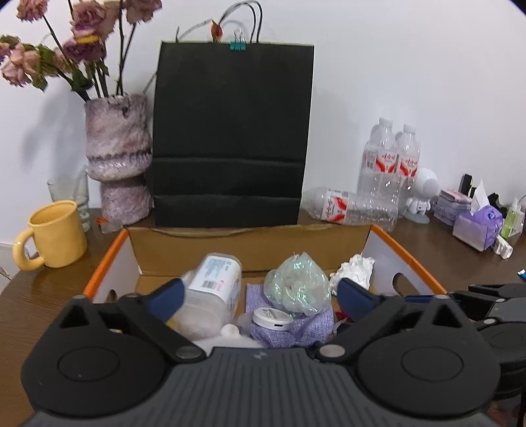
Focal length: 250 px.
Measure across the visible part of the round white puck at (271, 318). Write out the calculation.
True size ≈ 3.9 cm
Edge pixels: (252, 314), (292, 324)
Apparent size = sqrt((292 - 252)^2 + (324 - 314)^2) = 41 px
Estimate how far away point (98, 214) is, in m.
0.446
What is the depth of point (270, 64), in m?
0.330
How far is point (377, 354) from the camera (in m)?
0.054
